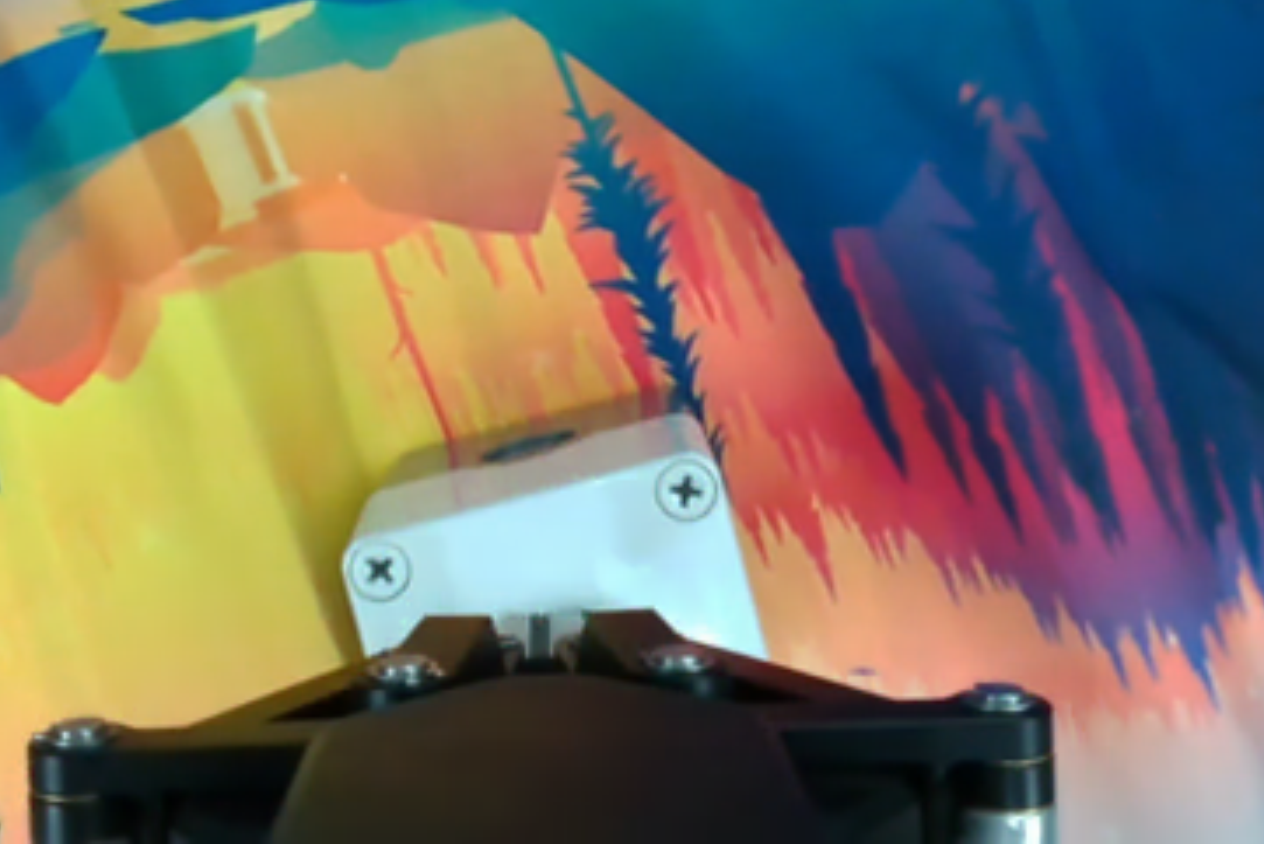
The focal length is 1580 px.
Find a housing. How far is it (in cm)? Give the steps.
Location: (547, 537)
Edge pixels: (359, 522), (733, 525)
Size in pixels = √((733 − 359)² + (525 − 522)²) = 374 px
Actual size ≈ 7.5 cm
Distance from the camera = focal length × actual size / size in pixels = 1580 × 7.5 / 374 = 31.7 cm
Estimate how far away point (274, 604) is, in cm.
38.2
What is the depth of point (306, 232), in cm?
37.8
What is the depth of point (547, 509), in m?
0.303
